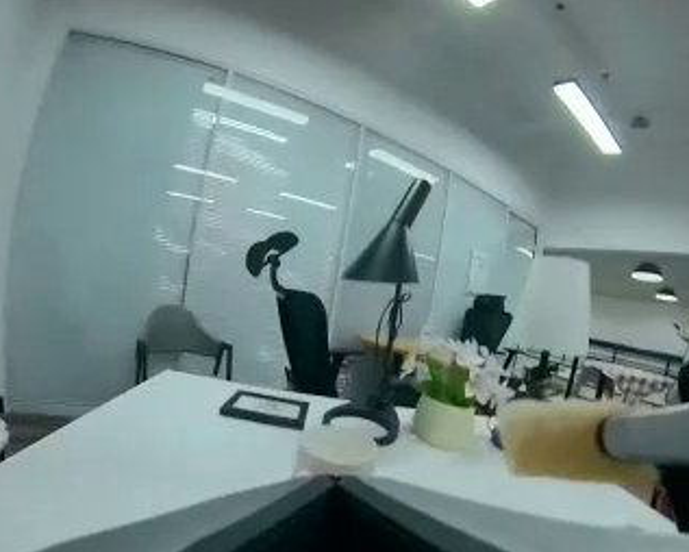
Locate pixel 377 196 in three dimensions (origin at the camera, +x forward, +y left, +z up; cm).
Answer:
(262.7, -26.2, 64.0)

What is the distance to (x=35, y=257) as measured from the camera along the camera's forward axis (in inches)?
57.20

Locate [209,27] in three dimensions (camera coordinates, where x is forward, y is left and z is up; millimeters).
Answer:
(1879, 881, 1715)

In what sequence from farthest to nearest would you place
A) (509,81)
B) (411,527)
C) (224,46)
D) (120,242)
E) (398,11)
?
(509,81), (398,11), (224,46), (120,242), (411,527)

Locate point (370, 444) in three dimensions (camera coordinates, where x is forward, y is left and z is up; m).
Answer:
(0.316, -0.029, -0.176)

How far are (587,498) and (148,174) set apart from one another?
2309 mm

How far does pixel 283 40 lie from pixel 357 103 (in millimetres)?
733

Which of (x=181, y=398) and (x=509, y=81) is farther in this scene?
(x=509, y=81)

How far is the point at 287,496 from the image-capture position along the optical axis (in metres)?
0.09

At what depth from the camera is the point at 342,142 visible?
2456 mm

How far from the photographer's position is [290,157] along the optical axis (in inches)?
88.63

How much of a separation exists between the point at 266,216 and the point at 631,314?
4.02 meters

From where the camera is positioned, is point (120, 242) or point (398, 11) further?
point (398, 11)

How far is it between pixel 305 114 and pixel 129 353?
6.607 ft

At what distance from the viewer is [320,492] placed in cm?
9.1

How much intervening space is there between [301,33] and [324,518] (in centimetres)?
289.2

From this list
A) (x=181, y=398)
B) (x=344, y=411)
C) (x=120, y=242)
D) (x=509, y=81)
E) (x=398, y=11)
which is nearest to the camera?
(x=181, y=398)

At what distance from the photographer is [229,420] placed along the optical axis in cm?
49.1

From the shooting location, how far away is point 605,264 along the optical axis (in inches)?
133.06

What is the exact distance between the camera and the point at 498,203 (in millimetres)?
3435

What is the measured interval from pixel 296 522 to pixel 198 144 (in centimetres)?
225.6

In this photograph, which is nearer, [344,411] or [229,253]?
[344,411]

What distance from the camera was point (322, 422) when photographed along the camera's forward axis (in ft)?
1.80
